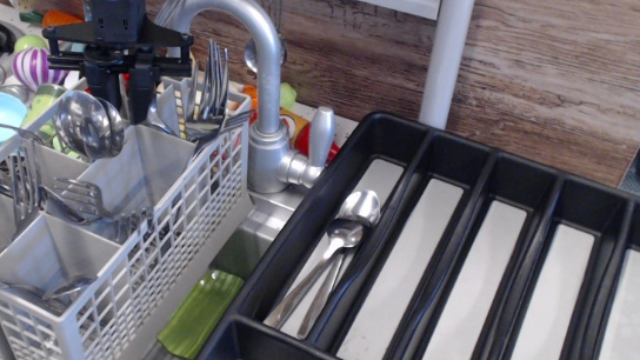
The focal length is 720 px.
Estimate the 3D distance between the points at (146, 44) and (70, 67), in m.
0.063
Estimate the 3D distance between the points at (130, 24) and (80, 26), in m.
0.045
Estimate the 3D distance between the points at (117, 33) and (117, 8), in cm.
1.8
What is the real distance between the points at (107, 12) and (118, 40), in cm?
2.1
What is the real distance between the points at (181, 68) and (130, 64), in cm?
3.7
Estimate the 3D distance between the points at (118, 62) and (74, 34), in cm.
3.5
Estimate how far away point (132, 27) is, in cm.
48.3
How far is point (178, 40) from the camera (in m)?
0.496
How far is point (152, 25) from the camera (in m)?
0.510
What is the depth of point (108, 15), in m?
0.478
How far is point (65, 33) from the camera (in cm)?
49.5
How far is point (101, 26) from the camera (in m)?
0.483
